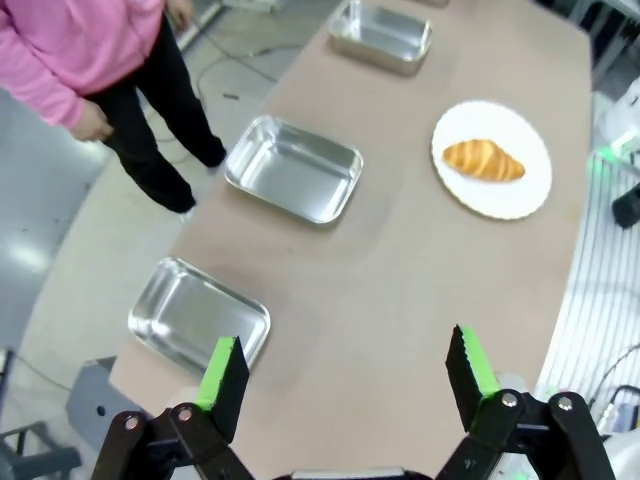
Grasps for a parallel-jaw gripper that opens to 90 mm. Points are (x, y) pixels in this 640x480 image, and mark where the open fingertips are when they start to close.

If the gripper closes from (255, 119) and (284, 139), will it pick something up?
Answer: No

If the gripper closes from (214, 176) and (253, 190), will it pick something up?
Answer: No

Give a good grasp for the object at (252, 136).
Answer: [[257, 217], [272, 191]]

